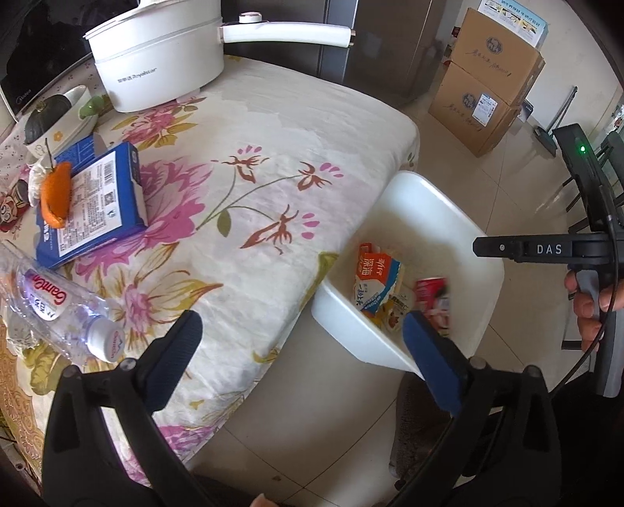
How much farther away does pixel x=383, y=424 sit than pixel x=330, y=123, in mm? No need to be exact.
The camera's distance to pixel x=383, y=424 is greater than its distance to pixel x=330, y=123 by 109mm.
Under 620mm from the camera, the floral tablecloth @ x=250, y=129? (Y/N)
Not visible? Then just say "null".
Y
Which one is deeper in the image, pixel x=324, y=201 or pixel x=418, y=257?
Between pixel x=418, y=257 and pixel x=324, y=201, the more distant from the lens is pixel x=418, y=257.
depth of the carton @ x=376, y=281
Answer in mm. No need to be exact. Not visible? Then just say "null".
The scene depth at the carton @ x=376, y=281 is 412mm.
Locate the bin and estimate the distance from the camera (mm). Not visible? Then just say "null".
x=449, y=207, 295mm
